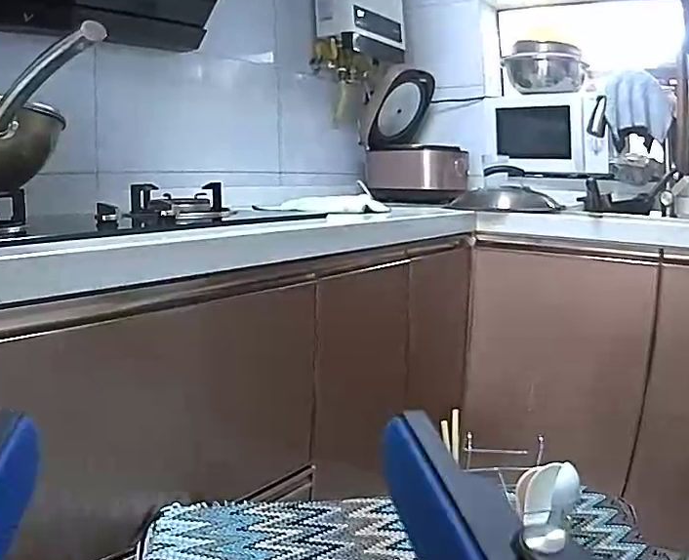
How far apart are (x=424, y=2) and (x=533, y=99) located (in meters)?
0.530

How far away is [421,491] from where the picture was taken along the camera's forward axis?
111 mm

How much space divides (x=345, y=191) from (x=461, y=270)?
0.687 metres

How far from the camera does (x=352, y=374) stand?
101.2 centimetres

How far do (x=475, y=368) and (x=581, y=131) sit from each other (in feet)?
2.602

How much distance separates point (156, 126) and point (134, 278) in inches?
31.10

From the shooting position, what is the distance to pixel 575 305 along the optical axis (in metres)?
1.257

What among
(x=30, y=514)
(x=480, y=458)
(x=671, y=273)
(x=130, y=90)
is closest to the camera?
(x=30, y=514)

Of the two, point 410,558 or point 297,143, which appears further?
point 297,143

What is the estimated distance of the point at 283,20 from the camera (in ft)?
5.277

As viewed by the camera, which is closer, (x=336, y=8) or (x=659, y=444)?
(x=659, y=444)

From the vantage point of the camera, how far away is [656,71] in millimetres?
1576

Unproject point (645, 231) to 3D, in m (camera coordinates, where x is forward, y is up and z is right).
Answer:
(1.144, 0.092, 0.639)

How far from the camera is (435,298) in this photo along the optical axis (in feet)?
4.080

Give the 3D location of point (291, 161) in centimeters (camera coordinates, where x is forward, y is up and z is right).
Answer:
(169.0, 33.9, -14.8)

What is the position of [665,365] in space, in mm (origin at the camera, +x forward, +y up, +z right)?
(1146, -182, 697)

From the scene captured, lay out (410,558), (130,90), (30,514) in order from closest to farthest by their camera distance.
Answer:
(30,514) → (410,558) → (130,90)

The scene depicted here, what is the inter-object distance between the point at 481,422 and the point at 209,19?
1.207m

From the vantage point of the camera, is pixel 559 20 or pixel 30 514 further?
pixel 559 20

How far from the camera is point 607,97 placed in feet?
4.608

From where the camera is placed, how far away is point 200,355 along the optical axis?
71.8cm

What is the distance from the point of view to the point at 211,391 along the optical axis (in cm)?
74.0

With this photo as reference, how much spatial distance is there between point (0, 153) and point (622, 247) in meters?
1.155
